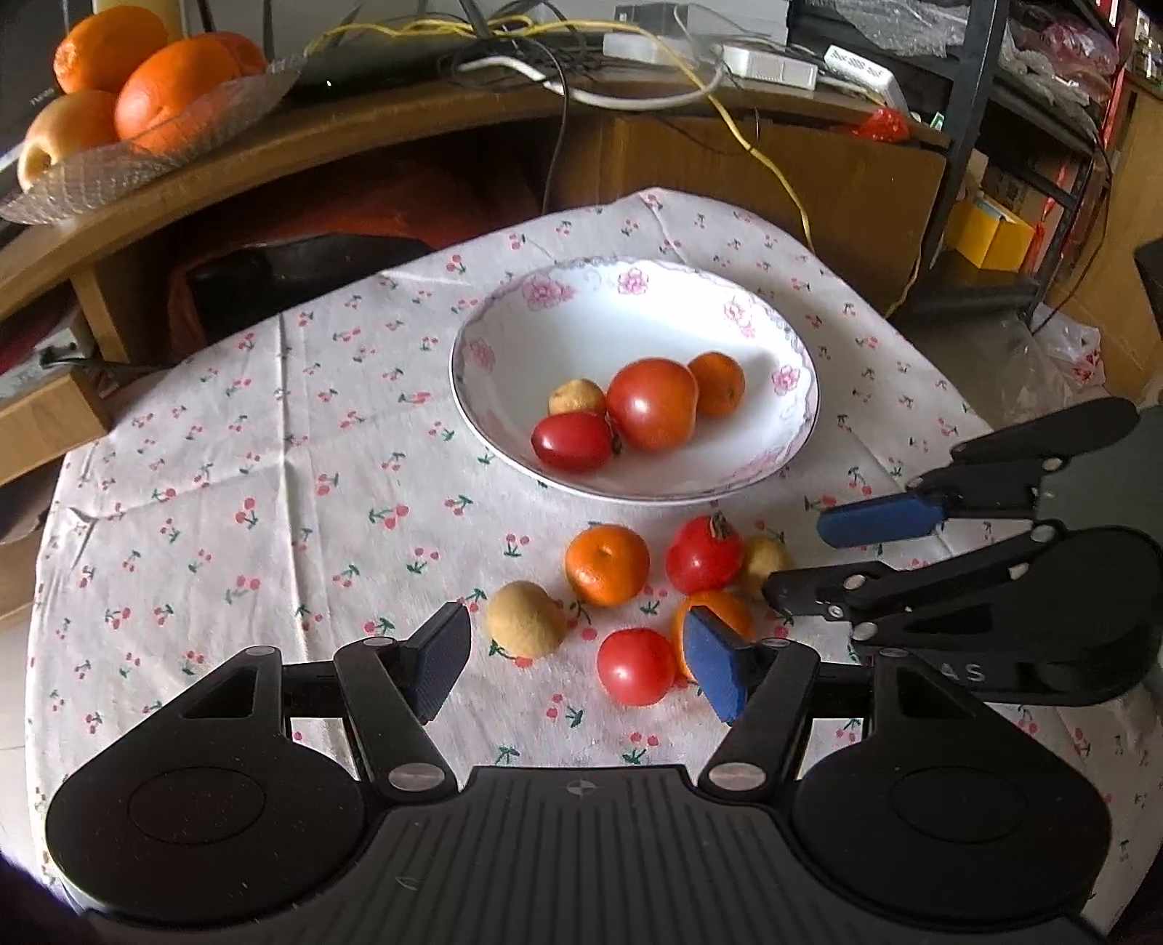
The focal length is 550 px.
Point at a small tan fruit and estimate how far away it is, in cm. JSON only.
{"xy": [575, 396], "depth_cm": 24.3}
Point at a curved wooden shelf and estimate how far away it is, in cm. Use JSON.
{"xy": [435, 117], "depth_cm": 27.4}
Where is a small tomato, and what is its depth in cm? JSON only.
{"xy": [571, 442], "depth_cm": 22.6}
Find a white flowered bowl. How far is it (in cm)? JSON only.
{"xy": [752, 304], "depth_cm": 28.7}
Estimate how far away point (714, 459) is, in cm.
24.9
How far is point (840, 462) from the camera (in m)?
0.260
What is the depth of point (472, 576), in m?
0.221
